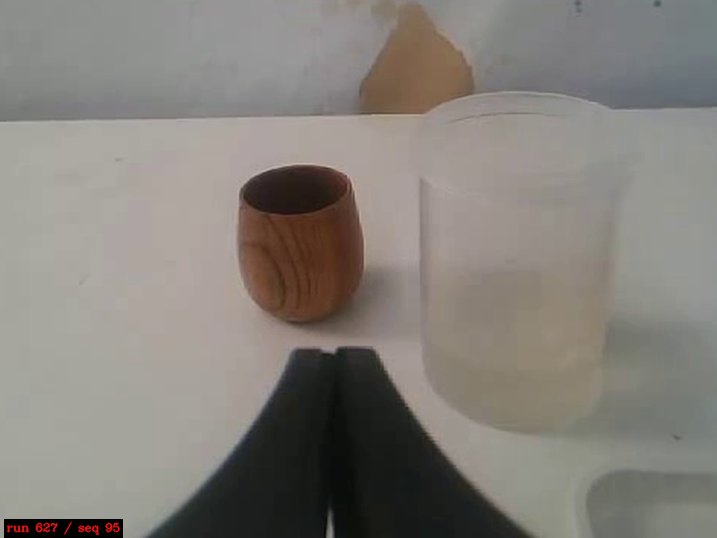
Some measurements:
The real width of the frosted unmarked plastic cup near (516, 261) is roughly 3.3 inches.
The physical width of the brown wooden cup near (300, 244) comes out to 2.8 inches.
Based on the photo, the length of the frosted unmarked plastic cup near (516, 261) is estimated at 6.4 inches.
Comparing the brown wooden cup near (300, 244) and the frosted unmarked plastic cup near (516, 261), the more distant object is the brown wooden cup.
